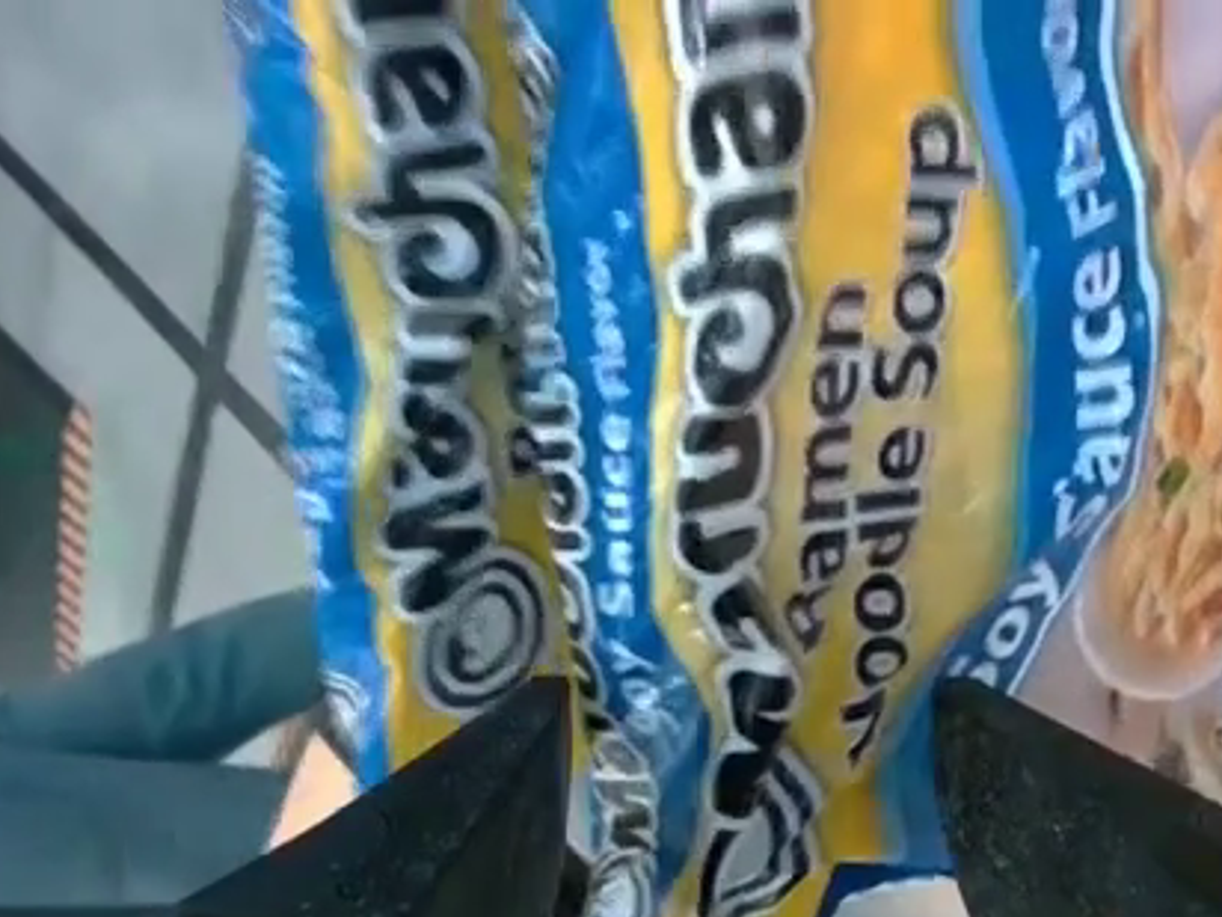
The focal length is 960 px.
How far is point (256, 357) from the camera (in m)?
1.619
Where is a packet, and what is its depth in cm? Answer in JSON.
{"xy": [375, 75], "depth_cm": 8.3}
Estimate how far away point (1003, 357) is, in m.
0.089
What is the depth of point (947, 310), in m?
0.085
